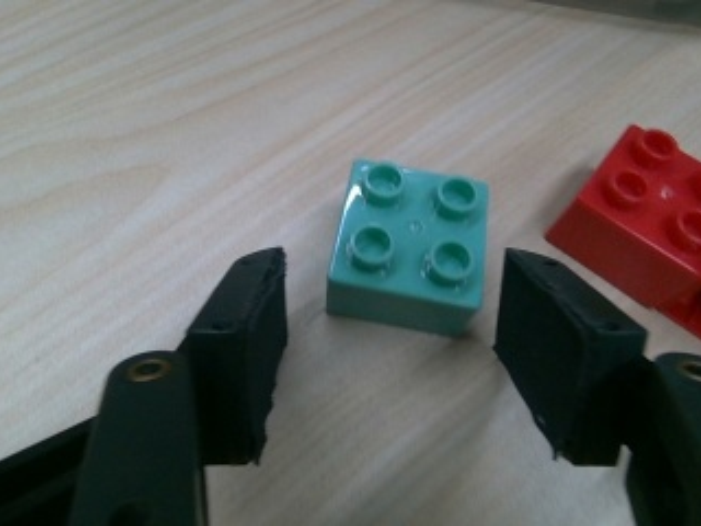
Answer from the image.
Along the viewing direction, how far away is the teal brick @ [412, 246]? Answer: The depth is 88 mm.
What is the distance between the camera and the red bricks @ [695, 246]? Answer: I'd say 100 mm.
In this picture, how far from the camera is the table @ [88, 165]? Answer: Roughly 128 mm from the viewpoint.
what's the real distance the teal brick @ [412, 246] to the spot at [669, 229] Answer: approx 62 mm
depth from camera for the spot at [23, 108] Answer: It's roughly 136 mm from the lens.
